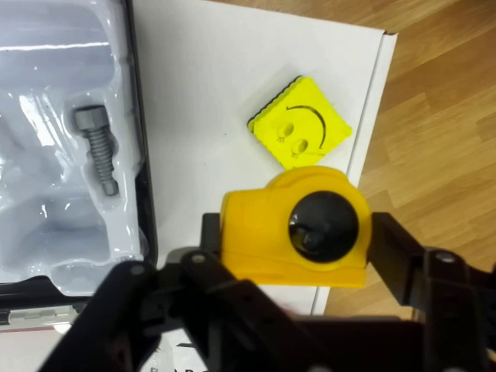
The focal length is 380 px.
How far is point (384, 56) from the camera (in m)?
0.260
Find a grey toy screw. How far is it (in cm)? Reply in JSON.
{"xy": [91, 117], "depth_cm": 21.2}
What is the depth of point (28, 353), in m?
0.313
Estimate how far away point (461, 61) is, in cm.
37.9
